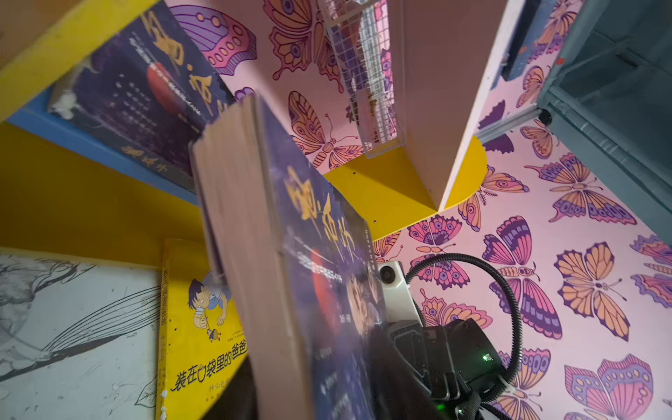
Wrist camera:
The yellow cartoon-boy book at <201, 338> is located 0.276 m from the end effector's fingertips.
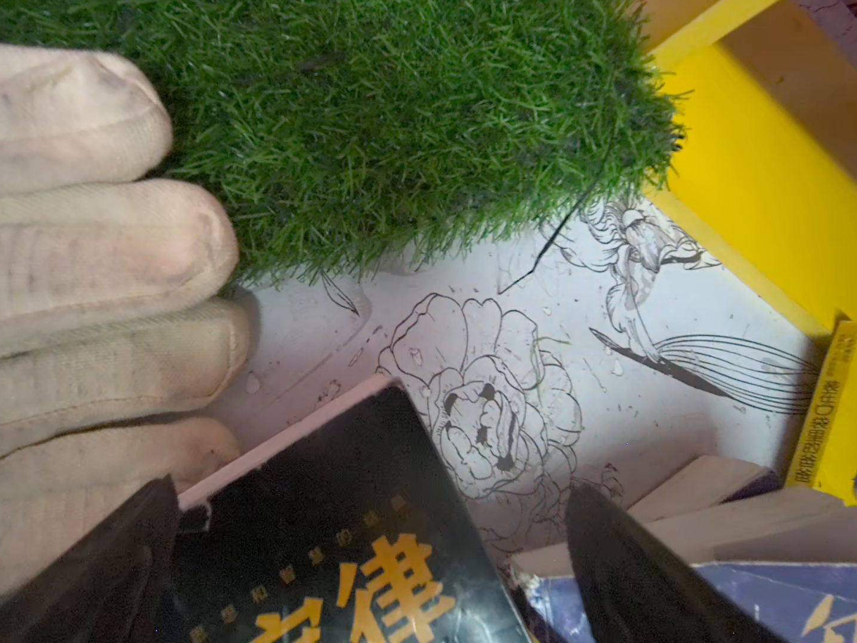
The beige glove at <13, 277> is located 0.104 m from the end effector's fingertips.
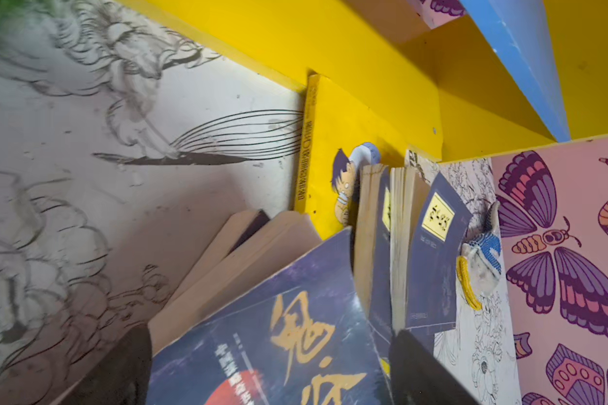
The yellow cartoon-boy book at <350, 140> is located 0.215 m from the end effector's fingertips.
